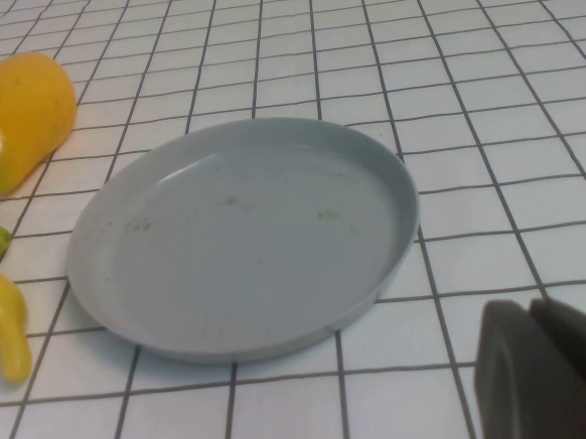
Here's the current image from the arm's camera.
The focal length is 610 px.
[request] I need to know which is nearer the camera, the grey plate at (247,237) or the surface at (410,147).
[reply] The grey plate at (247,237).
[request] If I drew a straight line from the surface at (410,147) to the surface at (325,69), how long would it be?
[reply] 5.6 in.
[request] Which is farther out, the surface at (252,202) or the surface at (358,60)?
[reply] The surface at (358,60).
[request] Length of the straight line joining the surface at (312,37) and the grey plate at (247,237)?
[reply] 11.5 in.
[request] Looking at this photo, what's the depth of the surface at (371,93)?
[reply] 19.4 in.
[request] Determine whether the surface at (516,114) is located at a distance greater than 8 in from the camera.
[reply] Yes.
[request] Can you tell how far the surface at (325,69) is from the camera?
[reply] 21.0 in.
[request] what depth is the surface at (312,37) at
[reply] 23.1 in.
